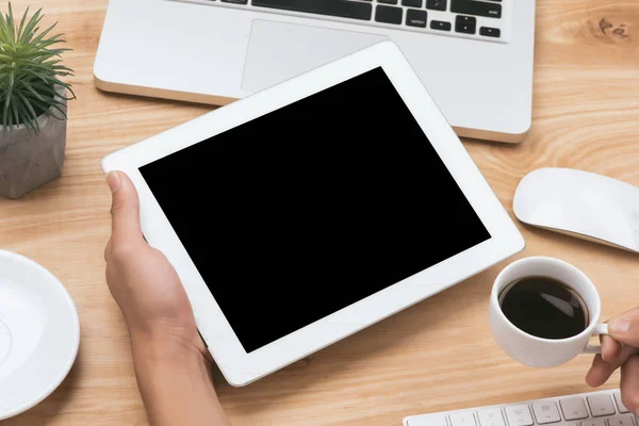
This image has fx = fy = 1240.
The white coffee cup at (536, 344) measures 7cm across.
Tip to tip, the laptop trackpad at (295, 50) measures about 10cm.
